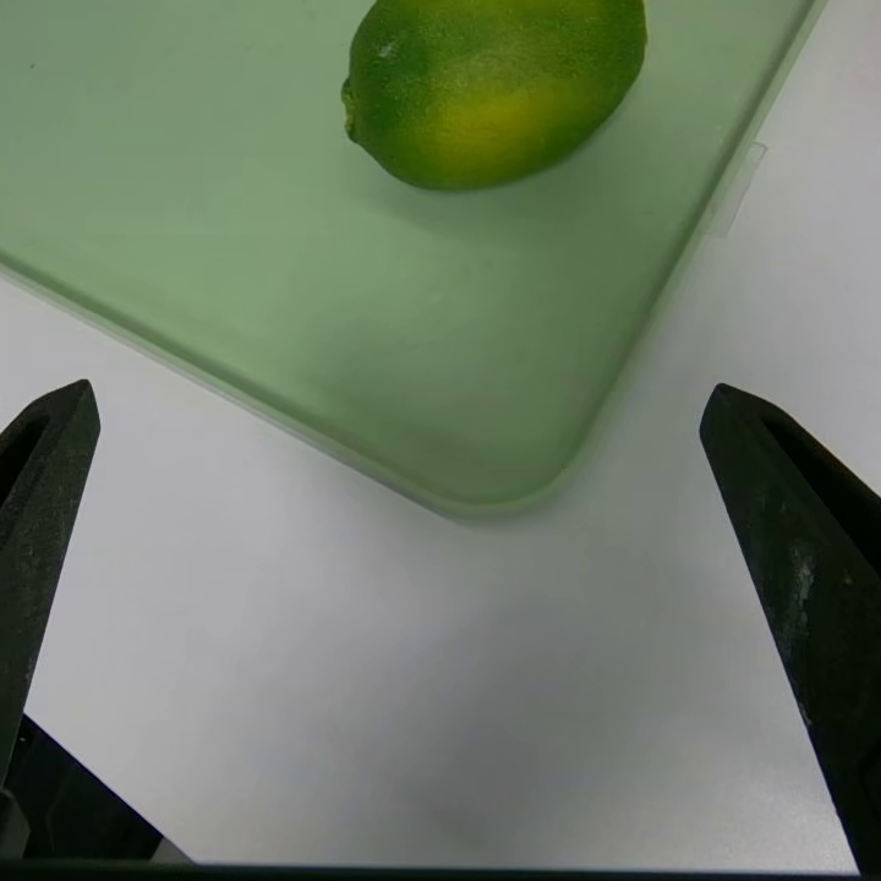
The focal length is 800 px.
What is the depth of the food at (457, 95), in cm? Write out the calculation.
Actual size: about 7.9 cm
Edges: (343, 95), (624, 95)
Size in pixels = 624 - 343 = 281 px
Depth = focal length * actual size / size in pixels = 800 * 7.9 / 281 = 22.5 cm
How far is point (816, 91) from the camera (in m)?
0.232
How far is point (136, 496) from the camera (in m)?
0.295
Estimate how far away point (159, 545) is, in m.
0.288
